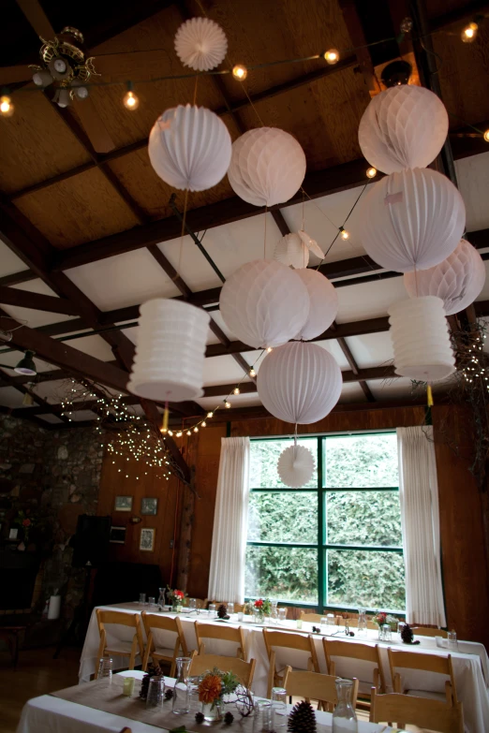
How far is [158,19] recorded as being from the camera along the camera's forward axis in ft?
12.7

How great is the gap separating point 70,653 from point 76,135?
7.09 metres

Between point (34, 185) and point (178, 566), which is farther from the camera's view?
point (178, 566)

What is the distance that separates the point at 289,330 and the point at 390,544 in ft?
18.0

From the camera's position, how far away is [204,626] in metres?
4.97

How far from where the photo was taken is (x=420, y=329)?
72.7 inches

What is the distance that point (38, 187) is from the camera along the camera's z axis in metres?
5.21

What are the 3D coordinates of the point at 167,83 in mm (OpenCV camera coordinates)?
(-653, -2392, 4254)

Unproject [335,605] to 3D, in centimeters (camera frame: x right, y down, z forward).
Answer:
(123, 321, 676)

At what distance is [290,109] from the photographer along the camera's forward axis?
4.24 m

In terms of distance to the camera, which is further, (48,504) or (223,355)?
(48,504)

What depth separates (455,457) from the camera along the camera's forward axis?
6.49m

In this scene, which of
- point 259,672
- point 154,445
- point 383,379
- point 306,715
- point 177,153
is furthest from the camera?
point 154,445

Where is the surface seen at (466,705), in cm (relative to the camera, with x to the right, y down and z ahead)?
(171, 262, 389)

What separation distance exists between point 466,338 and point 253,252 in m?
2.46

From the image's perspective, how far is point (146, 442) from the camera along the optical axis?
27.9 ft

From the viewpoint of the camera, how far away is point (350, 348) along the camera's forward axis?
665 cm

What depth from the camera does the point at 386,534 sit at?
675 cm

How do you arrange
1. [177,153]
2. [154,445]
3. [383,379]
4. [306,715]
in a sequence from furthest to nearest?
[154,445] → [383,379] → [306,715] → [177,153]

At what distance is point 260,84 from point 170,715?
4442mm

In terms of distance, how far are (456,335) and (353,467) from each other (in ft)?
8.94

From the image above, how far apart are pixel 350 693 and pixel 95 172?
481cm
